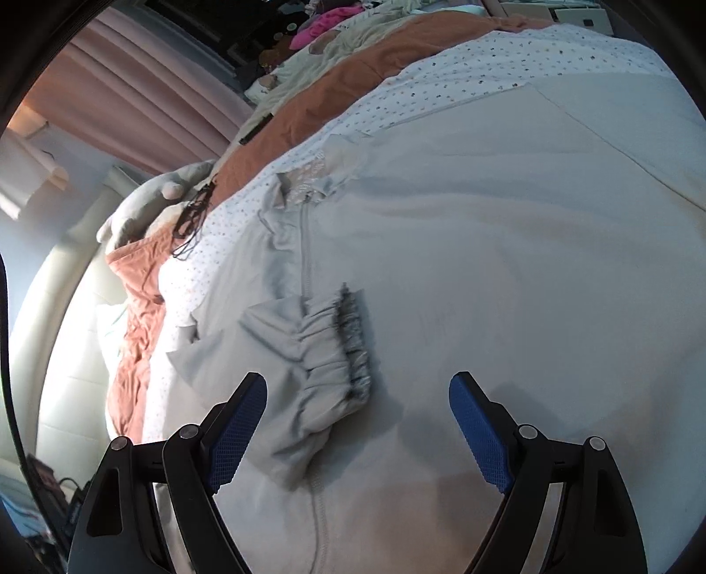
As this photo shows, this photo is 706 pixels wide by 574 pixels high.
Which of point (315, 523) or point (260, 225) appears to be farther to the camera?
point (260, 225)

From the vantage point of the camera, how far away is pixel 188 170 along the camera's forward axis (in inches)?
35.95

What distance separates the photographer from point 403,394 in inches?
5.85

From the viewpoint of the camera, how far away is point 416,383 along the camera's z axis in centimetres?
14.7

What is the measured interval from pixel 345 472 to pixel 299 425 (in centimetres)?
4.2

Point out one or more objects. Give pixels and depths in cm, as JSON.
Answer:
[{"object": "zip", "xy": [305, 247], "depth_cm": 29.0}]

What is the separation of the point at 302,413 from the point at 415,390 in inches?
2.69

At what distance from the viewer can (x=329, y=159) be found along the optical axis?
13.47 inches

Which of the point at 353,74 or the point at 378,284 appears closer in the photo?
the point at 378,284

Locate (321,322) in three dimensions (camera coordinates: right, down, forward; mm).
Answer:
(-25, 13, 190)

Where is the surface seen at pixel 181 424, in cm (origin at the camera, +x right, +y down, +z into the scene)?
(-25.8, 17.7, 30.9)

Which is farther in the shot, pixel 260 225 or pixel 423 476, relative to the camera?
pixel 260 225

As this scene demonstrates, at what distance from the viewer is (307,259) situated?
0.276 m

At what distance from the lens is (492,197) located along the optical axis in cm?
17.0

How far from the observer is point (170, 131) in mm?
980

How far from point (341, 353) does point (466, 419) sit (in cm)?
9.5

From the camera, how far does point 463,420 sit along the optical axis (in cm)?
9.4

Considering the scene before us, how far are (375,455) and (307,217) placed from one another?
27.5 cm
